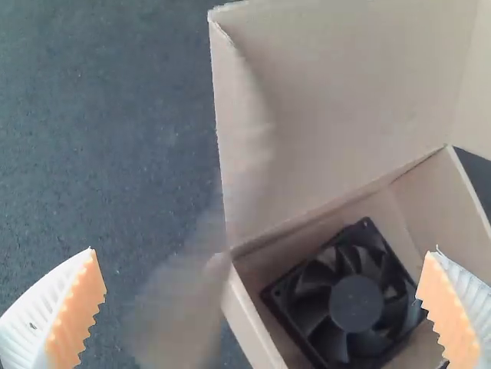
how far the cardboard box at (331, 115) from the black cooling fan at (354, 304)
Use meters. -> About 0.146 metres
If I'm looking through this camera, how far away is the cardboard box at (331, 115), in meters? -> About 0.189 metres
